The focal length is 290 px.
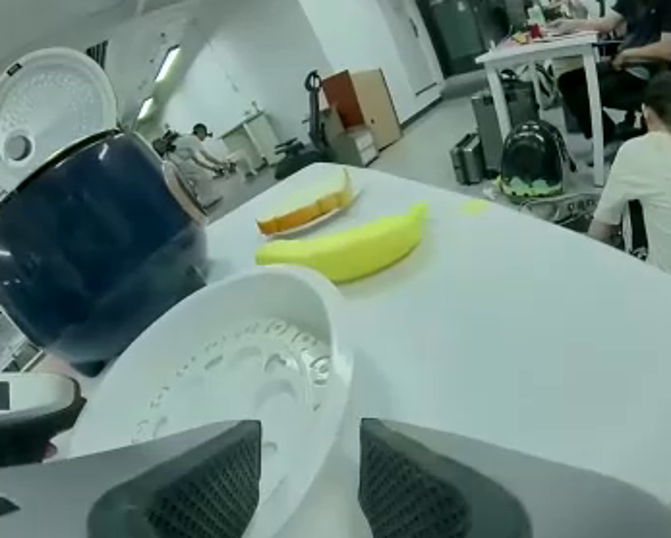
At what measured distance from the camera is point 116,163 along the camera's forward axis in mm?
244

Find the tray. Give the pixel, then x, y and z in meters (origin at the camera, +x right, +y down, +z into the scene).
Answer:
(229, 366), at (-0.066, 0.062, 0.171)

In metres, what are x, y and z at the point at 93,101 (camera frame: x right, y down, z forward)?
(-0.403, -0.290, 0.363)

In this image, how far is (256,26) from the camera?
9.539 ft

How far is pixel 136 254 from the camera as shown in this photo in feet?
0.841

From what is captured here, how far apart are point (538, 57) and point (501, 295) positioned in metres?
1.638

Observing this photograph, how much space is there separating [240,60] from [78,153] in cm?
434.0

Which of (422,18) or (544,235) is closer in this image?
(544,235)

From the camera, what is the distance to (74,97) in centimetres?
34.5

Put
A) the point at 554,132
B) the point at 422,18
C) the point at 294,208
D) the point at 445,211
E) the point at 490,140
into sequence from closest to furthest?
the point at 445,211 < the point at 294,208 < the point at 554,132 < the point at 490,140 < the point at 422,18

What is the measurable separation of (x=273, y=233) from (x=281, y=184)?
0.328m

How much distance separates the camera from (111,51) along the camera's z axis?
2744 mm

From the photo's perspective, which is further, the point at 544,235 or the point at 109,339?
the point at 109,339

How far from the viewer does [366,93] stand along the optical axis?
9.698 ft

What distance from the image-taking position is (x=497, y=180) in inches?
62.97

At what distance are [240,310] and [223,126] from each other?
5.246m

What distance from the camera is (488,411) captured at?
0.372 ft

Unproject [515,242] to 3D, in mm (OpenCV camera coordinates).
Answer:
(125, -18, 188)
